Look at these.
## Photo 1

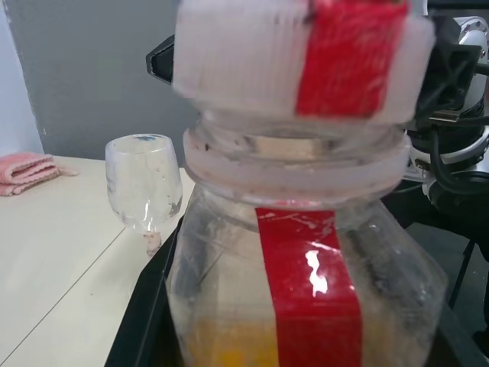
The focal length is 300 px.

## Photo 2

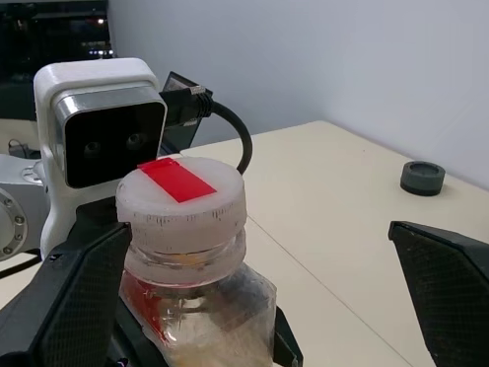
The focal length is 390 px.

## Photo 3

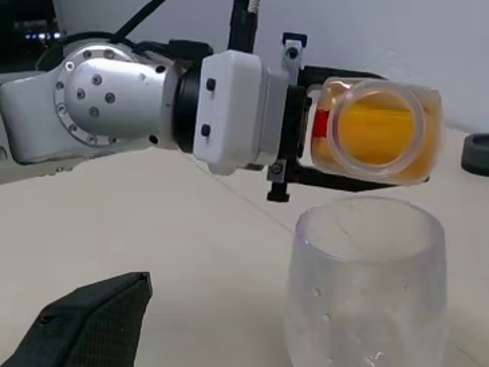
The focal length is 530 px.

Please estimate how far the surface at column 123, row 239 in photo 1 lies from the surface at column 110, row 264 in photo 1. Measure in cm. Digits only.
5.4
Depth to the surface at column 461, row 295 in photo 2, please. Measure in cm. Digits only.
7.5
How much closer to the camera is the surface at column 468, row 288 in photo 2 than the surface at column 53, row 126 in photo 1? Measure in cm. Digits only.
70.2
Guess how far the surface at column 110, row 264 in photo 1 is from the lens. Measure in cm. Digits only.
37.7
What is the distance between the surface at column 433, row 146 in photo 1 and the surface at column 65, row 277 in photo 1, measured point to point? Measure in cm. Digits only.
40.9
